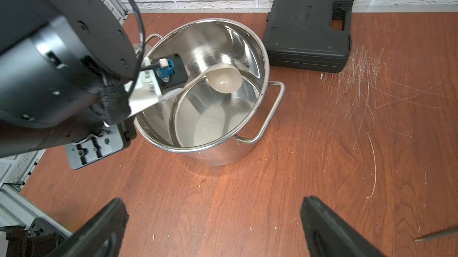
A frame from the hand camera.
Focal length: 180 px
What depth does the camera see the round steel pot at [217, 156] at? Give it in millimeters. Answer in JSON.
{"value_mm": 337}
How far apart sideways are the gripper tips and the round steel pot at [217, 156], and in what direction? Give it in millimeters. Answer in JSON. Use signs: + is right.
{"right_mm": 2}
